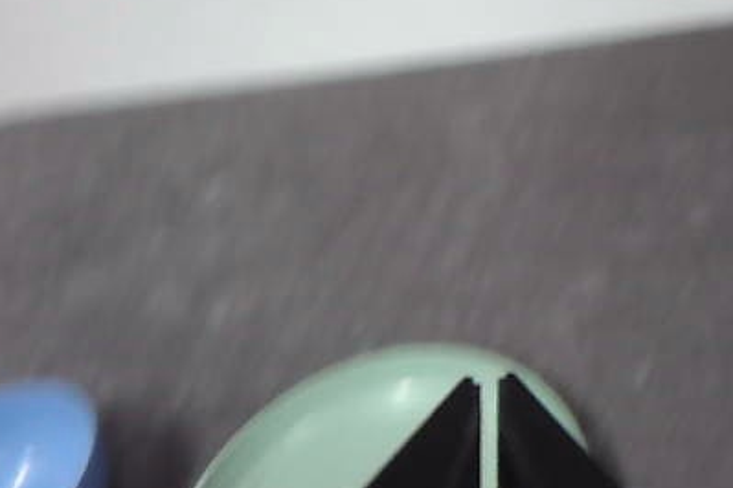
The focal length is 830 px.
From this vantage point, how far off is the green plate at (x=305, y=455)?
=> about 0.436 meters
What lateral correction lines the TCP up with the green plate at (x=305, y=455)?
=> left 0.094 meters
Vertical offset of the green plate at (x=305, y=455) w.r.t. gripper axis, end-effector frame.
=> down 0.209 meters
